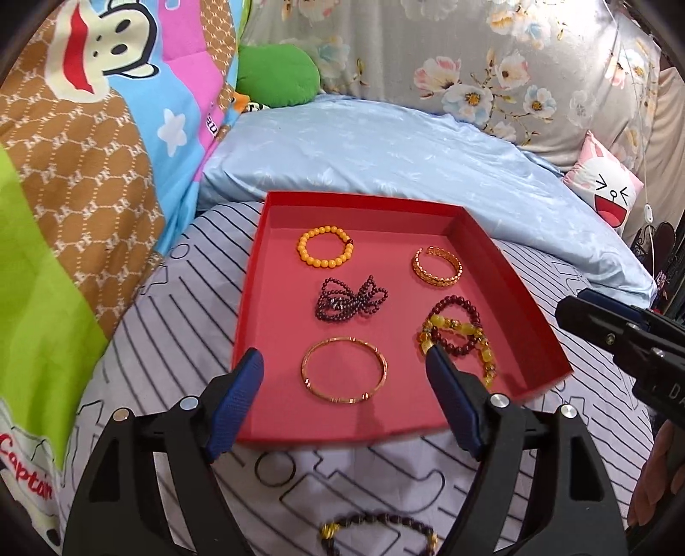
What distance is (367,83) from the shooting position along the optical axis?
0.804 meters

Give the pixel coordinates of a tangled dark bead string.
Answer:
(349, 297)

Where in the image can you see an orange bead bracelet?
(326, 247)

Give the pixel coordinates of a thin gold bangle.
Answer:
(345,377)

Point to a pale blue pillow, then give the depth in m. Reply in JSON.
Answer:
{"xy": [385, 154], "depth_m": 0.431}

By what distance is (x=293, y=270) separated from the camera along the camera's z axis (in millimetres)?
246

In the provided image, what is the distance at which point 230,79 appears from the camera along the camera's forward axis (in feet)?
1.358

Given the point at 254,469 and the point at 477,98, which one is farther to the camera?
the point at 477,98

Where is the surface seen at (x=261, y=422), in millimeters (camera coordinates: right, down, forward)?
(-52, 93, 146)

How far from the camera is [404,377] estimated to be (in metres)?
0.181

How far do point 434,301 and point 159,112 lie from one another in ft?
1.198

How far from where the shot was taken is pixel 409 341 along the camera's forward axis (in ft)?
0.673

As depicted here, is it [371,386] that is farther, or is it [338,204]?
[338,204]

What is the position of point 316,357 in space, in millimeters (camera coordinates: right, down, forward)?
(-19, 58, 186)

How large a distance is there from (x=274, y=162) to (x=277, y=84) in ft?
1.793

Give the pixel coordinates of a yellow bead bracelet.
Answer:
[487, 354]

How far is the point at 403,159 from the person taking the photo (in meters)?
0.425

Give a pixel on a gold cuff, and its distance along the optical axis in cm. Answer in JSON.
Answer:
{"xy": [438, 266], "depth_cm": 27.6}

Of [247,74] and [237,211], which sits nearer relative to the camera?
[237,211]

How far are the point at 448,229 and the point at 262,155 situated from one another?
0.946 feet

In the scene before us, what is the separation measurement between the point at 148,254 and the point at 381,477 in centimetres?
28.6

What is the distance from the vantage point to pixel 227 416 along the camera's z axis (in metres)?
0.072

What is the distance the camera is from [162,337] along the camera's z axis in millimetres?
172
